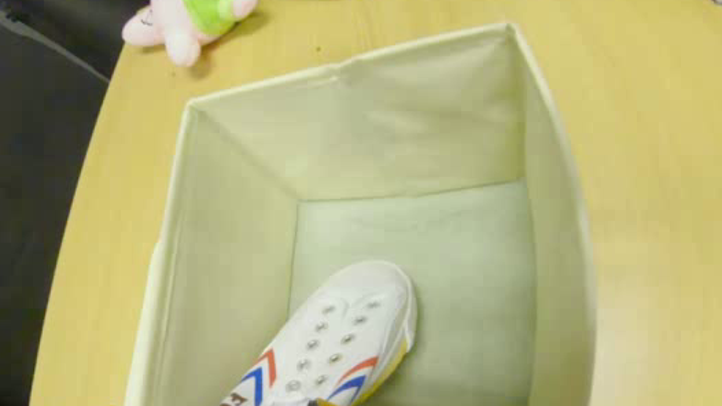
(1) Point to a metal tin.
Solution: not found
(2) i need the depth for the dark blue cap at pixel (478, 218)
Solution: can't see any dark blue cap
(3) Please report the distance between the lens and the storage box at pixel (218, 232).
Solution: ~27.3 centimetres
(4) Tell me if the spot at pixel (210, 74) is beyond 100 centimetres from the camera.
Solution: no
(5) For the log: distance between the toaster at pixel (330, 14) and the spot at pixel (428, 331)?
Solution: not in this picture
